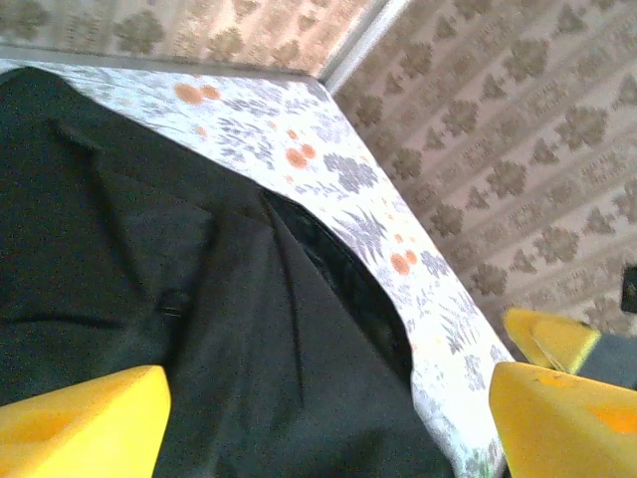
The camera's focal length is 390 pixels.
Let me know the depth of the surface at (199, 295). Looks like 26.0 cm.
How much distance separates the camera from the surface at (198, 290)? The camera is 26.2 cm from the surface at (198, 290).
As seen in the photo, which lies farther from the camera: the surface at (429, 389) or the surface at (505, 391)? The surface at (429, 389).
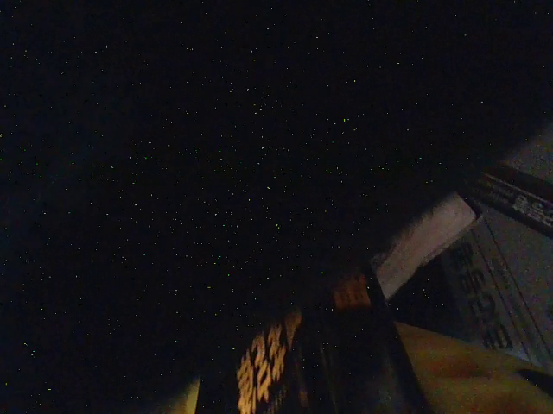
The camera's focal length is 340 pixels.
Let me know the depth of the surface at (508, 396). Looks like 5.7 cm.
How much distance separates the camera from the surface at (441, 360)? The camera is 6.7 cm from the surface at (441, 360).
